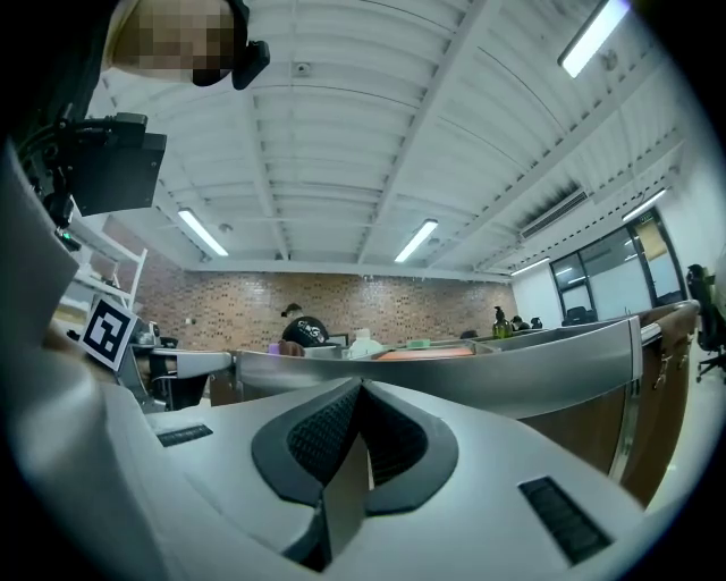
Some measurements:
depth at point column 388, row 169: 210cm.
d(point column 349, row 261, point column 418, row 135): 331cm.
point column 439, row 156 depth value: 186cm.
